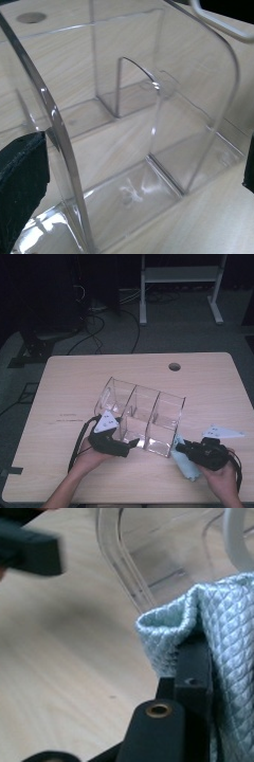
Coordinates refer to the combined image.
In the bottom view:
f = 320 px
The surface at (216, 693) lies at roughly 85 millimetres from the camera.
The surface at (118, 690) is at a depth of 230 millimetres.
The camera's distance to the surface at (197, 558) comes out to 290 millimetres.
